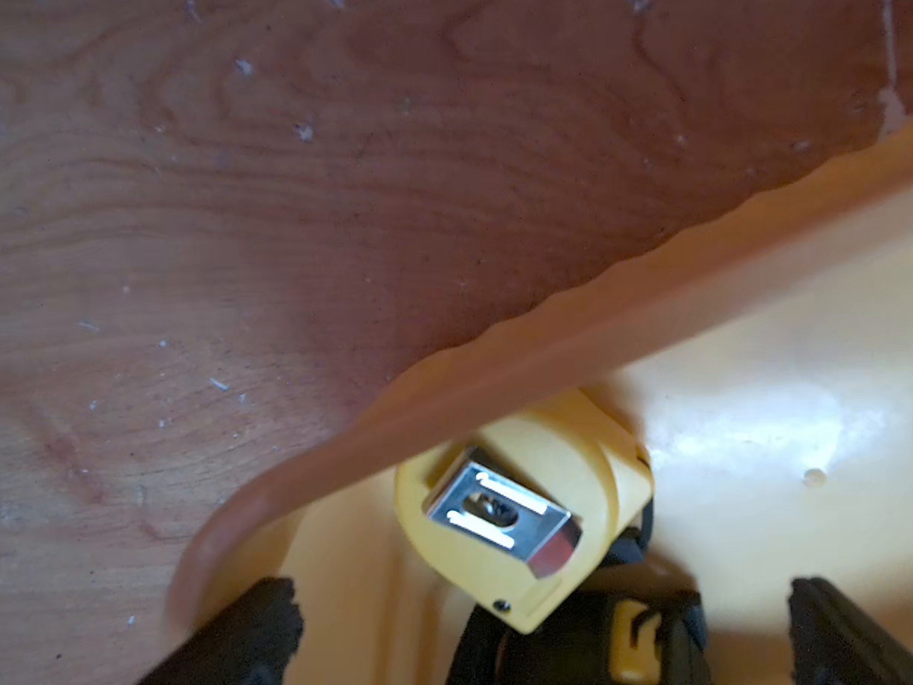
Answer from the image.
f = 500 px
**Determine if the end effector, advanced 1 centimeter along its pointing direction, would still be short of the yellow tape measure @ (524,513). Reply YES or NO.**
YES

